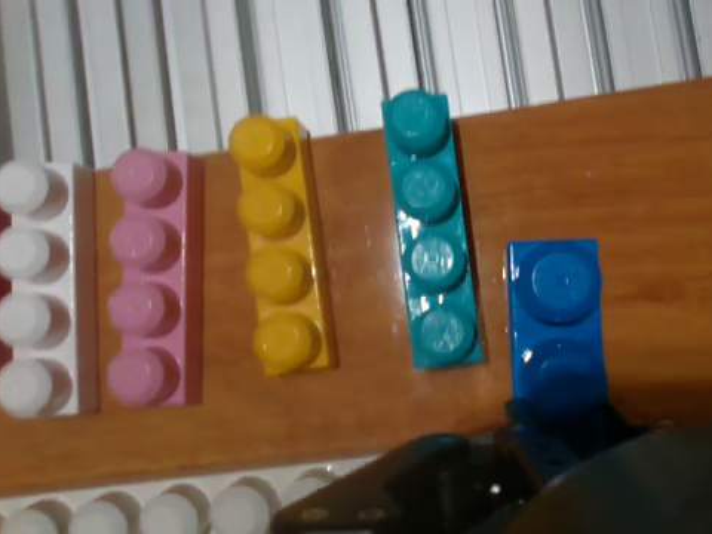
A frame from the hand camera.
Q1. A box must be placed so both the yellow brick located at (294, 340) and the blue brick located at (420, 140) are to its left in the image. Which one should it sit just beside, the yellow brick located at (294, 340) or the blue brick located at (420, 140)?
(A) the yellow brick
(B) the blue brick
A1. B

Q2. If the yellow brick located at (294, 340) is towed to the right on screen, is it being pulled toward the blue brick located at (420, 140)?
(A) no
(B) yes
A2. B

